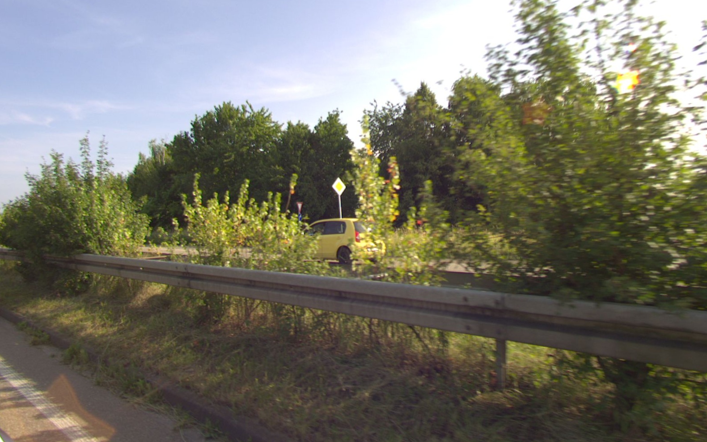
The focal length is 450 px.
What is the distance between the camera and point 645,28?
203cm

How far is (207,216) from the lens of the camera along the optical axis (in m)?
5.73

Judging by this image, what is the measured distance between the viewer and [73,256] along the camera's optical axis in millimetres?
8109

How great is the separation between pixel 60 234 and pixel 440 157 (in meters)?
32.2

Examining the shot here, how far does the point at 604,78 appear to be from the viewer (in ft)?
8.44

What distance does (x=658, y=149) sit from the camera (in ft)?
6.81

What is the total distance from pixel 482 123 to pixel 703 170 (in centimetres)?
123

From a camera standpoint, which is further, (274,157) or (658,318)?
(274,157)

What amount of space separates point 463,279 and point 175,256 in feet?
16.9

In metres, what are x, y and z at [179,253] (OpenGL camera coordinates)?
(-2.56, -0.47, -6.58)

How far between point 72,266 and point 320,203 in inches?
1172

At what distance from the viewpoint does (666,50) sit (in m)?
2.29

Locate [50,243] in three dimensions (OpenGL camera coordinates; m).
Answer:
(-5.28, -0.38, -7.82)

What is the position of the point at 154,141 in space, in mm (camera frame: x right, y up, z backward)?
(-24025, 9384, -54064)

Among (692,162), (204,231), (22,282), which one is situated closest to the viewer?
(692,162)

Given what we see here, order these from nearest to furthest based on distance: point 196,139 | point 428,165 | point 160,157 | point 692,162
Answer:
1. point 692,162
2. point 428,165
3. point 196,139
4. point 160,157

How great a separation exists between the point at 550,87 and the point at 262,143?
40.8 m

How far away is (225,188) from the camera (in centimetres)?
4302

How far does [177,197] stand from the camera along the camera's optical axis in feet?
16.8

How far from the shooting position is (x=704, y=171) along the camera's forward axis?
207 cm

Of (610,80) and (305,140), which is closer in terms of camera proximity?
(610,80)

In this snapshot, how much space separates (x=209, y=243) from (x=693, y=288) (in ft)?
16.6

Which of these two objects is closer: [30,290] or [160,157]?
[30,290]
